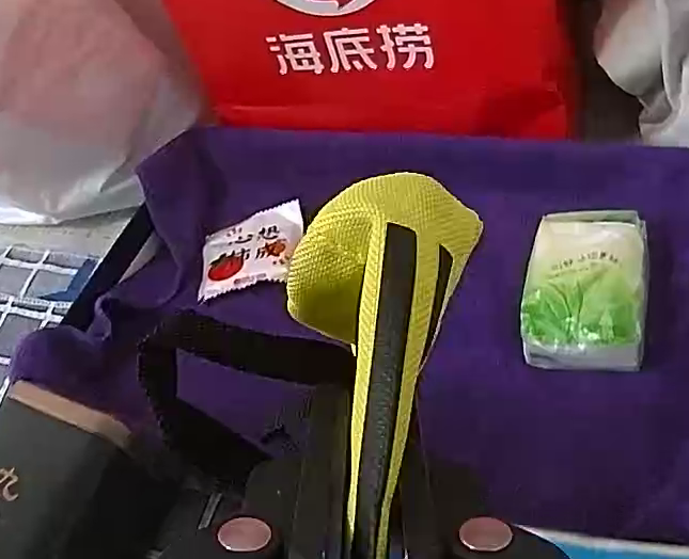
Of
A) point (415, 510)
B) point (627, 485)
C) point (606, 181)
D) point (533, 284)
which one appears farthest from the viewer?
point (606, 181)

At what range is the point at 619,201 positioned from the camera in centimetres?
31.7

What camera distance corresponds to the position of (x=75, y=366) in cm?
32.7

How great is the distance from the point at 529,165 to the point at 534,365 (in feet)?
0.37

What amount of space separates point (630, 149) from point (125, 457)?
283 millimetres

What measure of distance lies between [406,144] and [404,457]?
290 mm

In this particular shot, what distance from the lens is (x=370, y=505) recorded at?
0.09m

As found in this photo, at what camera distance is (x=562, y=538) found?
185 millimetres

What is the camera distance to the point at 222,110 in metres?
0.42

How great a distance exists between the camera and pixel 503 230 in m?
0.34

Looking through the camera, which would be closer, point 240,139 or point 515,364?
point 515,364

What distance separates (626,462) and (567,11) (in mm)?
223

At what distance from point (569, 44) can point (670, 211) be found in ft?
0.34

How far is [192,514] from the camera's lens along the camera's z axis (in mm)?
284

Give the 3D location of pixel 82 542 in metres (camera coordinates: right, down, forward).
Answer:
(-0.106, 0.107, 0.237)

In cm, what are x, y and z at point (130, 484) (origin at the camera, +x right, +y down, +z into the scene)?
(-9.1, 8.8, 26.1)

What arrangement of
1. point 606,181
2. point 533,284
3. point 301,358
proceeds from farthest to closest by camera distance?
point 606,181 → point 533,284 → point 301,358

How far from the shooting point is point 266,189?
1.343ft

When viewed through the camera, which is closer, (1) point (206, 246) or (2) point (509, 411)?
(2) point (509, 411)

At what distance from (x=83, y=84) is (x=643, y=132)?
343 mm

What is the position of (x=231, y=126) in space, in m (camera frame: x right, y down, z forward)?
(-0.074, -0.099, 0.415)

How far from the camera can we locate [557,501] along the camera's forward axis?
242 mm

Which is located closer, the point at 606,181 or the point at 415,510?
the point at 415,510
